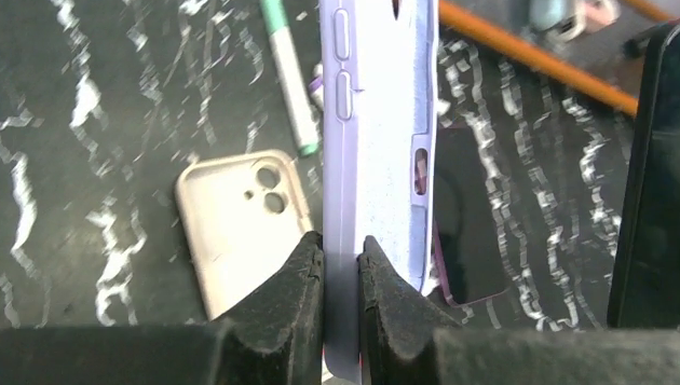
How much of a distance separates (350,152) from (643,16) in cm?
68.1

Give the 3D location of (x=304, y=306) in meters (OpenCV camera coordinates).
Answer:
(-0.007, 0.022, 0.088)

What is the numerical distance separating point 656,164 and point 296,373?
0.190m

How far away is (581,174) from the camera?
49.2 cm

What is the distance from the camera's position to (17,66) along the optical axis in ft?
0.848

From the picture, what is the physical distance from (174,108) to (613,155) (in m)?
0.484

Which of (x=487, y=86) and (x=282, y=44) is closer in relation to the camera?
(x=282, y=44)

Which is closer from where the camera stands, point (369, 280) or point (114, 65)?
point (369, 280)

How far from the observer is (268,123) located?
12.83 inches

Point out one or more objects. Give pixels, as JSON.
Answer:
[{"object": "case", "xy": [371, 87]}]

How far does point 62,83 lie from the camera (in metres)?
0.267

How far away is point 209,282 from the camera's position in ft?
0.922

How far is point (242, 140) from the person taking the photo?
0.313 meters

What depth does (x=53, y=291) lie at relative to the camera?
0.244 m

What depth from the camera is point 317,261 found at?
11.7 cm

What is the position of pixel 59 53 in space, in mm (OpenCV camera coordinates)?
(-162, -81, 270)

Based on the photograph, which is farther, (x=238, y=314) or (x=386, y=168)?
(x=386, y=168)

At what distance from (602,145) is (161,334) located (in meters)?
0.587
